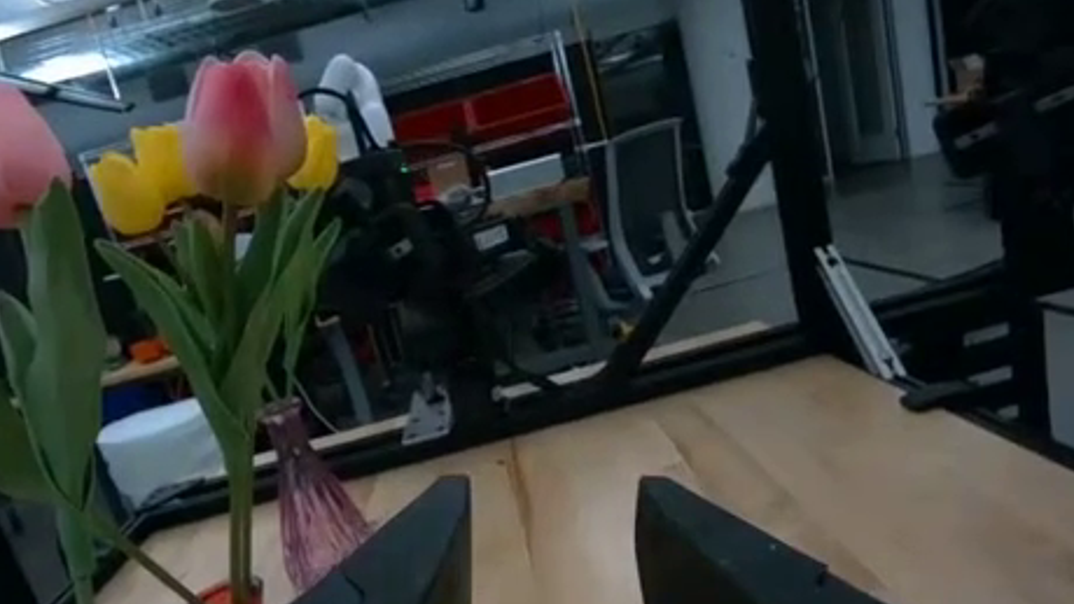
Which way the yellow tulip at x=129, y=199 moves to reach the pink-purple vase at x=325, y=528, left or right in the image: right.
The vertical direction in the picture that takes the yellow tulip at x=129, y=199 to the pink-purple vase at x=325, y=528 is down.
